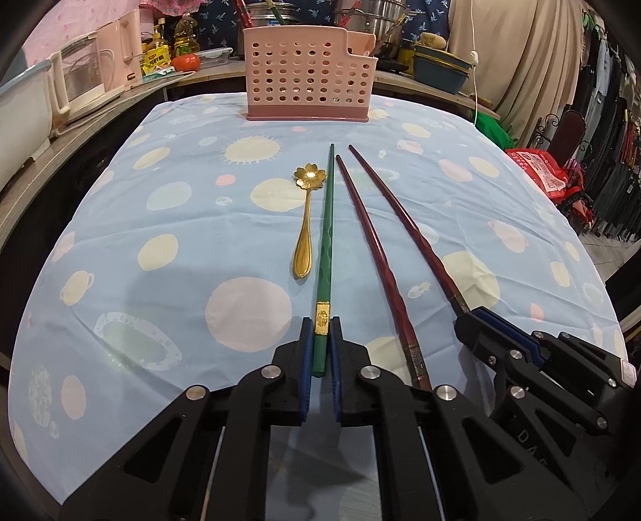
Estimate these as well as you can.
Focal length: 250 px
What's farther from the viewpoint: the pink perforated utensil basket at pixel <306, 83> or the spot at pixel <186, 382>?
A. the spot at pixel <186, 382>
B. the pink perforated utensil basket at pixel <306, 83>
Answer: B. the pink perforated utensil basket at pixel <306, 83>
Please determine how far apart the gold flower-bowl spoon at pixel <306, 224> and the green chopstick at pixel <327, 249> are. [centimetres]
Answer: 2.8 cm
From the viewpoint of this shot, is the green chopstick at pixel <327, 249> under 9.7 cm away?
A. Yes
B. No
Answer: B. No
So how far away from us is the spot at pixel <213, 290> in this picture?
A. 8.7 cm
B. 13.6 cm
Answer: B. 13.6 cm
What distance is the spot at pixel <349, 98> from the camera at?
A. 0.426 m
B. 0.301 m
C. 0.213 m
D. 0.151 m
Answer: B. 0.301 m
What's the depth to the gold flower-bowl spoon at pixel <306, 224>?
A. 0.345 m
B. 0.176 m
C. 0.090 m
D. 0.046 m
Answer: B. 0.176 m
